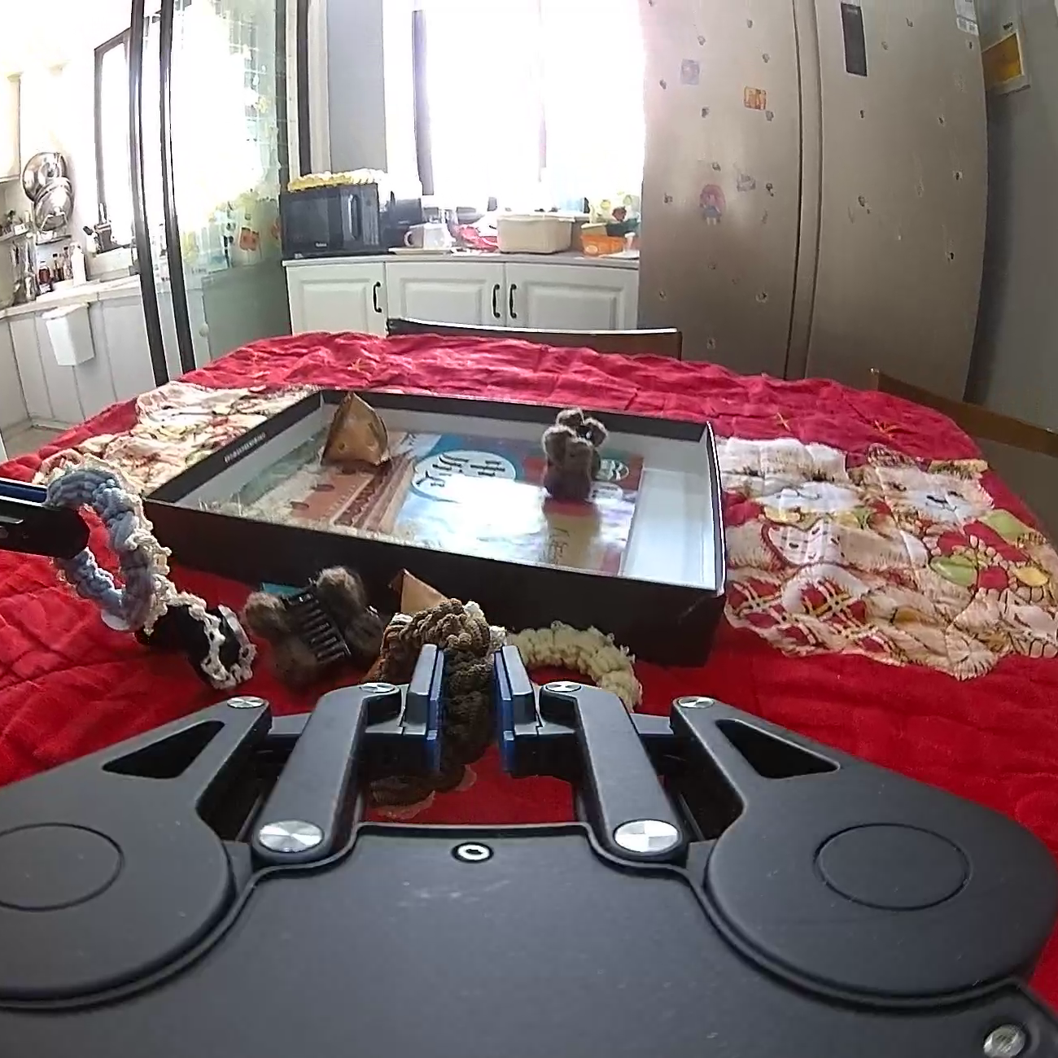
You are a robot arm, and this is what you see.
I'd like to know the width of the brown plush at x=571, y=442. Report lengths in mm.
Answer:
Around 36 mm across.
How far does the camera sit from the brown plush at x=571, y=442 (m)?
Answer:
The camera is 0.365 m from the brown plush at x=571, y=442.
